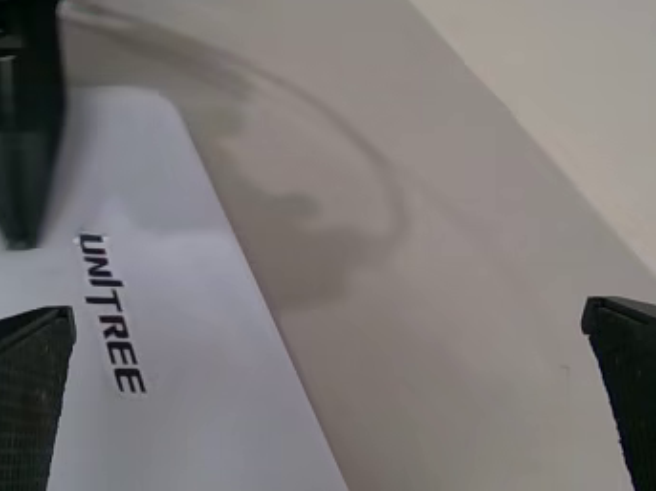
What is the Euclidean distance between point (333, 270) and point (611, 356)?
(a) 0.157 m
(b) 0.073 m
(c) 0.034 m
(d) 0.016 m
a

Distance from camera to point (618, 201): does it exceed 0.8 m?
(a) Yes
(b) No
b

Give me the depth of point (119, 260).
(a) 0.407 m
(b) 0.063 m
(c) 0.219 m
(d) 0.117 m
c

How much distance lies between point (639, 251) and point (119, 260), point to point?
(a) 0.058 m
(b) 0.212 m
(c) 0.111 m
b

Of the two, point (639, 251) and point (31, 104), which is closest to the camera?
(a) point (639, 251)
(b) point (31, 104)
b

Which sits in front relative to the camera, point (611, 356) or point (333, 270)?
(a) point (611, 356)
(b) point (333, 270)
a

How far away does point (35, 8) sit from the point where this was shot?
(a) 0.428 m
(b) 0.212 m
(c) 0.864 m
(d) 1.743 m
b

Point (35, 8) is how far from point (618, 201)?
(a) 0.541 m
(b) 0.249 m
(c) 0.114 m
(d) 0.053 m
b

